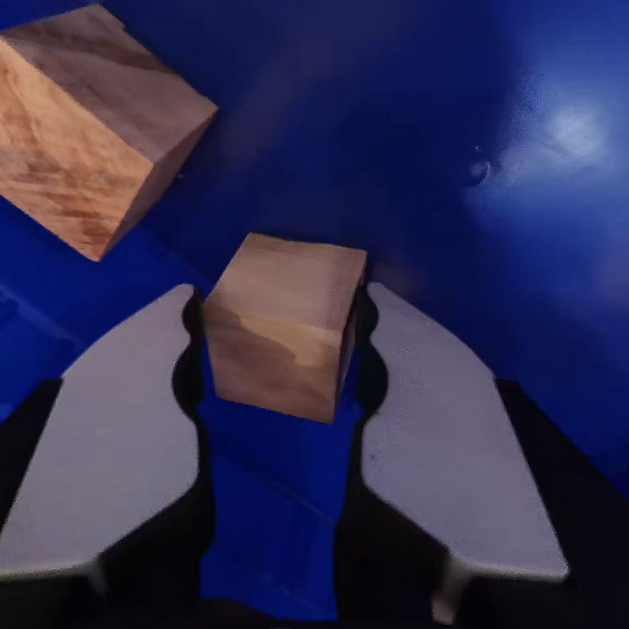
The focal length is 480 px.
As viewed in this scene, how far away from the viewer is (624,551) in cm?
6.5

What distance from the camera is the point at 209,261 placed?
0.546 ft

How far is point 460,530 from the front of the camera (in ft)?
0.217

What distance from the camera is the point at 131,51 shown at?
11.8cm

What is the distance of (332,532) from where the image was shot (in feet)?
0.546

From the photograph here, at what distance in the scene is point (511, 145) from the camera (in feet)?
0.404

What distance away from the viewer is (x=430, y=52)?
0.375ft

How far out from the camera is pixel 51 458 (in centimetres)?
7.3

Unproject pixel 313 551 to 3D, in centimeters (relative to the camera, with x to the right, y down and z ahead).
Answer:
(-0.1, 7.9, 15.9)

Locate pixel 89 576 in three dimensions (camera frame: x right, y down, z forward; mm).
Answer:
(-29, 33, 59)

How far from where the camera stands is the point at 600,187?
0.125 metres

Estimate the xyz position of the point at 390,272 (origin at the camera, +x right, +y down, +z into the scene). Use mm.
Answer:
(23, -13, 154)
